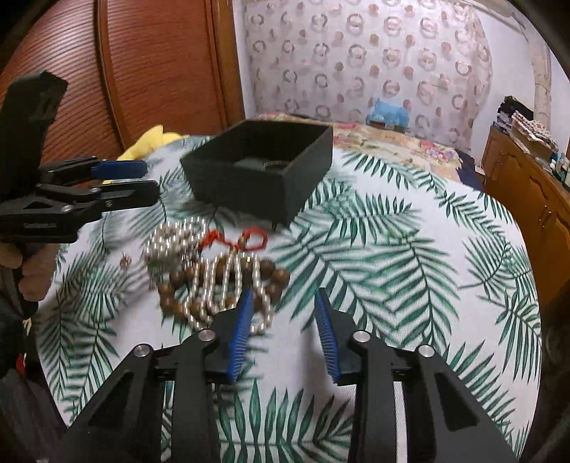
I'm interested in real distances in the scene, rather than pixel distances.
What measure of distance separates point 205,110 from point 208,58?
0.355m

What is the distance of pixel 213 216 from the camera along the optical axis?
22.2 centimetres

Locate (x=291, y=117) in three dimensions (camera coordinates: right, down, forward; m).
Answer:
(0.049, -0.832, 1.326)

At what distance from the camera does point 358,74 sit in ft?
4.703

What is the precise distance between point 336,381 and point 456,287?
14.3 centimetres

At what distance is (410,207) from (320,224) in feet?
0.348

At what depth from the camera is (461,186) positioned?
0.763 feet

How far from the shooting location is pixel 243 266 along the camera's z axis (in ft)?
0.500

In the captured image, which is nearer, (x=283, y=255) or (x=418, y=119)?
(x=283, y=255)

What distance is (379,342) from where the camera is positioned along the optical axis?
7.3 centimetres

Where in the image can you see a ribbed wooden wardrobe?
(150, 71)

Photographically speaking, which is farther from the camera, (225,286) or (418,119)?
(418,119)

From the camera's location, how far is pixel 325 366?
11.6 centimetres

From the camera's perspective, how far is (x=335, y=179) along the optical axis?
0.819ft

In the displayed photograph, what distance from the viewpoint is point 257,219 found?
0.211m

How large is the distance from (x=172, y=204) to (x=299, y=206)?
0.158 meters

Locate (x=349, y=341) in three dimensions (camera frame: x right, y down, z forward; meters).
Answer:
(0.025, 0.039, 0.076)

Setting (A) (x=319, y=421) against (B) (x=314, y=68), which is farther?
(B) (x=314, y=68)
